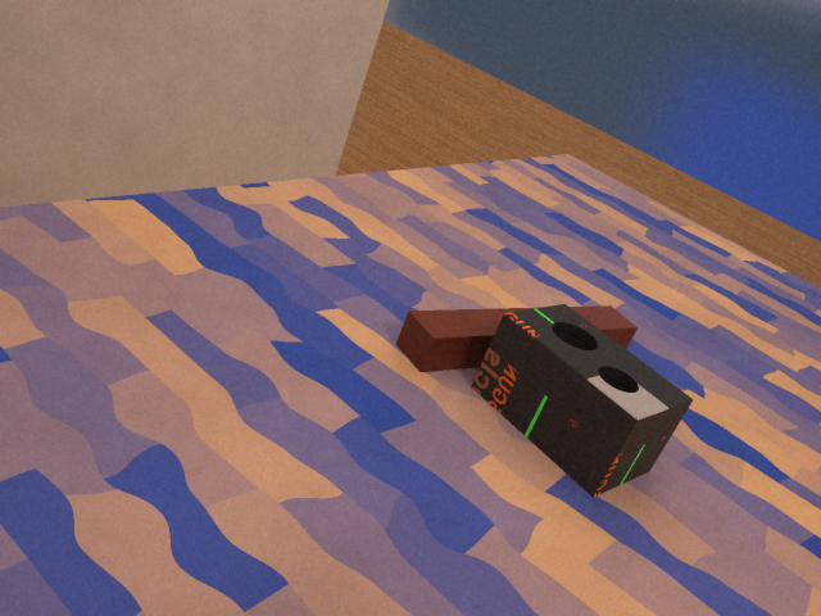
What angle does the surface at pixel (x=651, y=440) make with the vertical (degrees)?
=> 0
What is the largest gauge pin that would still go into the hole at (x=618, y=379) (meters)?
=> 0.017
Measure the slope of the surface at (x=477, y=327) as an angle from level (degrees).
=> 0
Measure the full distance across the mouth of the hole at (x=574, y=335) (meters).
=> 0.021
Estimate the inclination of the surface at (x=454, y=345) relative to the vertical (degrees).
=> 0
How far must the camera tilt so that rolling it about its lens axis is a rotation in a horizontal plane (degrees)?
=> 63
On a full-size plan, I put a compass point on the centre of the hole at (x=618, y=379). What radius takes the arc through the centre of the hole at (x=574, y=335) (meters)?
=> 0.030
